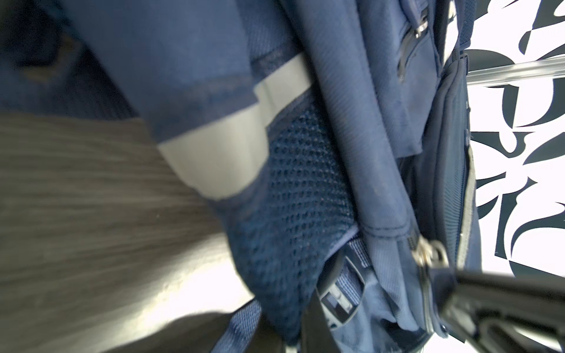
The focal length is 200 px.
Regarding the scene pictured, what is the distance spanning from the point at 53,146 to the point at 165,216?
0.040 metres

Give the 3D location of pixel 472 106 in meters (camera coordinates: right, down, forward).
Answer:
(0.574, -0.184, 0.618)

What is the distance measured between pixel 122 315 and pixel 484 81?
891 mm

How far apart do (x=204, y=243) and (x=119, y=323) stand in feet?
0.131

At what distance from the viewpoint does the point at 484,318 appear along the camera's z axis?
0.237 ft

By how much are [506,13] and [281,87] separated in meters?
0.624

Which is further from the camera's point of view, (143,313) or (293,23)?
(143,313)

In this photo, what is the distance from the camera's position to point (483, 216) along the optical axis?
581mm

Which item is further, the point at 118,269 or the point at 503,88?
the point at 503,88

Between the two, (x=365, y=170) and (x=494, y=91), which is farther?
(x=494, y=91)

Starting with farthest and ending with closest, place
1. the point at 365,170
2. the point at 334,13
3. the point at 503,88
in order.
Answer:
1. the point at 503,88
2. the point at 365,170
3. the point at 334,13

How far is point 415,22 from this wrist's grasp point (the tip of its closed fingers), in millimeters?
149

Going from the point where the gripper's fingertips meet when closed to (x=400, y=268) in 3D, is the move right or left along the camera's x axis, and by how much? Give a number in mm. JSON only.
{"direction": "right", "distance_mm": 58}

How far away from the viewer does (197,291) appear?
0.100m

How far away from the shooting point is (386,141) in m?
0.080

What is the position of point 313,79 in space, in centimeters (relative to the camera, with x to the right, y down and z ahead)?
(0.9, -3.0, 7.0)

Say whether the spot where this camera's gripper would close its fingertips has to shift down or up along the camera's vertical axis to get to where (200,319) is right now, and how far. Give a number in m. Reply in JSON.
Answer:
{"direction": "down", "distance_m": 0.022}

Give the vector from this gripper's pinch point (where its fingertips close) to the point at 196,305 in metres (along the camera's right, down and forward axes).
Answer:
(-0.046, 0.013, 0.006)

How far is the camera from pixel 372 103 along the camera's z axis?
0.232 feet

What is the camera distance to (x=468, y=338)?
78mm

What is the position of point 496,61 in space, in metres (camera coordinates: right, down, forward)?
(0.576, -0.280, 0.545)

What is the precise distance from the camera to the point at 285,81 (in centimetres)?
6.3

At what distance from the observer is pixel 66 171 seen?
0.064 metres

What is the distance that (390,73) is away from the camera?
3.28 inches

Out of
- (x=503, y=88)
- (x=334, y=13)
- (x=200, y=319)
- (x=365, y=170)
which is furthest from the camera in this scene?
(x=503, y=88)

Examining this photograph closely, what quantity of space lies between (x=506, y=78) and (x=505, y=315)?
31.30 inches

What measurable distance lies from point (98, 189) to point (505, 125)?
0.858 m
